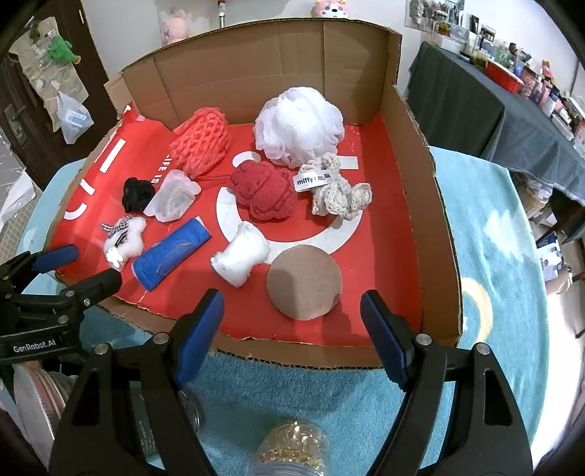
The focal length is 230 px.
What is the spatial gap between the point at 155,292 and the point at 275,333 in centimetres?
10.7

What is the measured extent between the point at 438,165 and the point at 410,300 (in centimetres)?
18.8

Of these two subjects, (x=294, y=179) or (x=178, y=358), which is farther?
(x=294, y=179)

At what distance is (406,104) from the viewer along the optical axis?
15.0 cm

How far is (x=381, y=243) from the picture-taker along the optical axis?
171 mm

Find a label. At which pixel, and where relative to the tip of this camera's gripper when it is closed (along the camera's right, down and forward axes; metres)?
(312,181), offset (0.017, -0.079, 0.049)

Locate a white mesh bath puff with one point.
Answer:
[299,123]

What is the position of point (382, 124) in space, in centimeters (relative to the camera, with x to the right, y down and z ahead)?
(10.4, -12.2, 21.7)

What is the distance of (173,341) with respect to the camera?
0.221 ft

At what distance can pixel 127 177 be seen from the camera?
230 millimetres

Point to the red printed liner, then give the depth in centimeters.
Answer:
(390, 174), 18.8 centimeters

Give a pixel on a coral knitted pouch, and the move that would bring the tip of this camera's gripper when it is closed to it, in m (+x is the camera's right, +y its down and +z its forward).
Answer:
(203, 142), offset (-0.090, -0.129, 0.076)

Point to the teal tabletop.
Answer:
(493, 256)

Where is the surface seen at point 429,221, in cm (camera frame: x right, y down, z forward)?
(8.5, -0.7, 11.9)

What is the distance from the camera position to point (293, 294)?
15.1 centimetres

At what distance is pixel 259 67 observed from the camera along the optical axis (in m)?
0.204

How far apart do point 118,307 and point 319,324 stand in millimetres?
155

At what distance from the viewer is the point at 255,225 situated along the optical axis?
0.192 metres

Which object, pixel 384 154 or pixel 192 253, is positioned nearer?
pixel 192 253

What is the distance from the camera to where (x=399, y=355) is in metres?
0.064

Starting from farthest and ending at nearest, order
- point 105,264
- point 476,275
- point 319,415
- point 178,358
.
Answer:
point 105,264, point 476,275, point 319,415, point 178,358

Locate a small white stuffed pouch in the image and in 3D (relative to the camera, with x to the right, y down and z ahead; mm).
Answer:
(241, 256), at (-35, 16, 156)

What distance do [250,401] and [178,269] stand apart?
12.1 centimetres
